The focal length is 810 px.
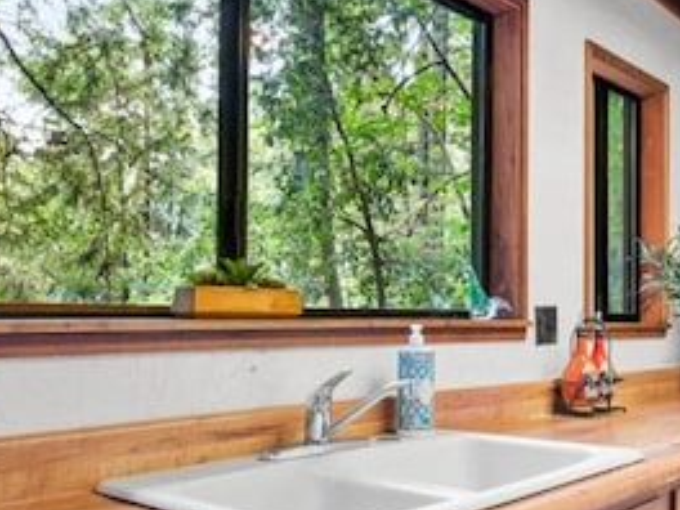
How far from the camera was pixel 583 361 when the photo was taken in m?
2.12

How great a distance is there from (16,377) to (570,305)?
1579mm

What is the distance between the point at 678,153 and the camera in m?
2.95

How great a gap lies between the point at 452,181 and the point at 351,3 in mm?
520

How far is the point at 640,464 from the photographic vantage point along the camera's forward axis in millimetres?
1314

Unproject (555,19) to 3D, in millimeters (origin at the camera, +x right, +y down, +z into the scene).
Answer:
(630, -677, 2362)

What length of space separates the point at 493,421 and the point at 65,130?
1.13m

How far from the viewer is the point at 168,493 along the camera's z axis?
3.78ft

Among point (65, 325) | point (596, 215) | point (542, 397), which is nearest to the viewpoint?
point (65, 325)

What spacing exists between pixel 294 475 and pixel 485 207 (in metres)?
1.11

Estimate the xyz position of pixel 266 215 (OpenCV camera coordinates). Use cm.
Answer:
(-14, -8, 175)

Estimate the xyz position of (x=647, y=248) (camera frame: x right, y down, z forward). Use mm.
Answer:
(1074, -24, 2726)

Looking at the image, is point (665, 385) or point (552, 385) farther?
point (665, 385)

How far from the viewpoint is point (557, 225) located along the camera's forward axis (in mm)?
2304

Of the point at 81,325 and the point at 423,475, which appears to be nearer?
the point at 81,325

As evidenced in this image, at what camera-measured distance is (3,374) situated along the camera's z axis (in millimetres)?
1206

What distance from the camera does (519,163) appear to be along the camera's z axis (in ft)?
7.15

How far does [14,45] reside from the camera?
56.9 inches

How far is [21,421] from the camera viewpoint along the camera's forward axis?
3.97 feet

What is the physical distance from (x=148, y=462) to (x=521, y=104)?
1397 millimetres

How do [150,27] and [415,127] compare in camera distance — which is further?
[415,127]

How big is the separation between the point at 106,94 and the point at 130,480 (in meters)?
0.69

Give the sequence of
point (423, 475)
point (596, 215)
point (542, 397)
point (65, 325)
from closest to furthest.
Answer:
point (65, 325) < point (423, 475) < point (542, 397) < point (596, 215)
